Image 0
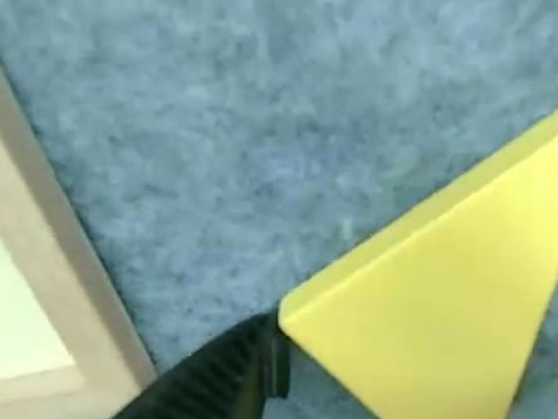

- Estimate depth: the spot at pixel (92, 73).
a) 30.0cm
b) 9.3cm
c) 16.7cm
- b)
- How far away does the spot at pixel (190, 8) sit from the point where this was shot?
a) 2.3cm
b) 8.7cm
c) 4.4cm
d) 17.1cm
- b)
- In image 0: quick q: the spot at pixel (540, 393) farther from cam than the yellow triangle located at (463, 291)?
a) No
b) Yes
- b)
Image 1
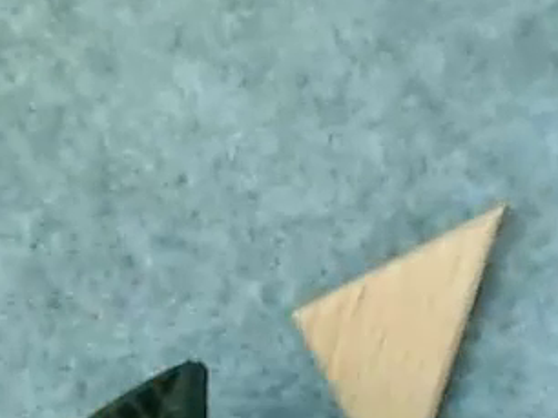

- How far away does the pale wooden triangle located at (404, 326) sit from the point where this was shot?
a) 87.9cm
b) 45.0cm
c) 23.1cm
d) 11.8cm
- d)
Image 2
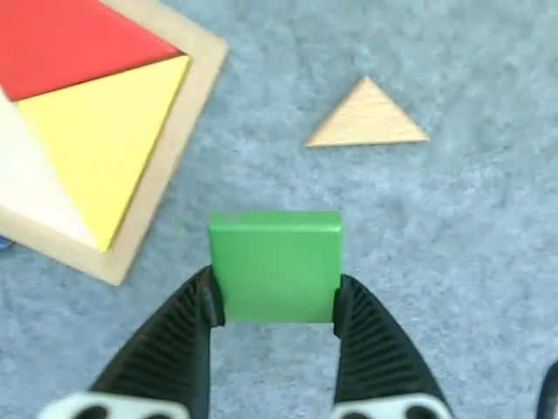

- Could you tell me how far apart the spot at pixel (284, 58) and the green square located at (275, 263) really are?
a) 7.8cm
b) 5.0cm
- a)
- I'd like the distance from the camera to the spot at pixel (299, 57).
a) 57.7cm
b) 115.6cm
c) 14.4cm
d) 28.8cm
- c)
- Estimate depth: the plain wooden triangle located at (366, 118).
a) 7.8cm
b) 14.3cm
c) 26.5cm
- b)
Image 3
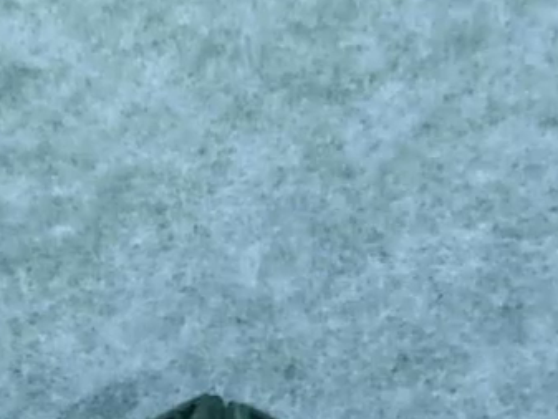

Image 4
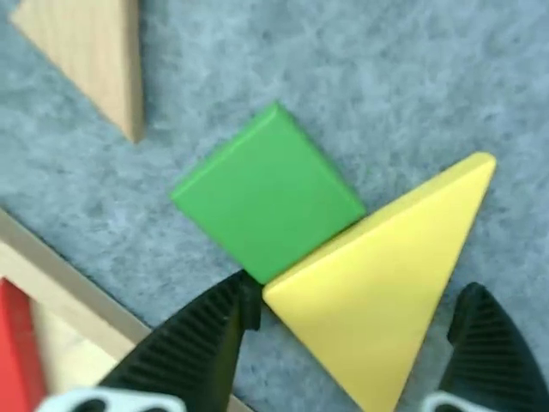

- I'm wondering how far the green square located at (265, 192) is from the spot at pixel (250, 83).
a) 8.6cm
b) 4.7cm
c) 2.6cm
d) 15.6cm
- c)
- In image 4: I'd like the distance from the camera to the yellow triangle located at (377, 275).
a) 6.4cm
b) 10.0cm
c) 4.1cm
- b)
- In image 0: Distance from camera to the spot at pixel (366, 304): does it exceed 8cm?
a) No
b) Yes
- b)
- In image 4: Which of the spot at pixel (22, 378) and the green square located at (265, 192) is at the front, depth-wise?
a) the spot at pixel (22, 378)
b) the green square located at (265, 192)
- b)
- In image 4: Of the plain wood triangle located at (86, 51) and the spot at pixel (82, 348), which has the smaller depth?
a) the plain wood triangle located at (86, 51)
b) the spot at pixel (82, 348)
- a)
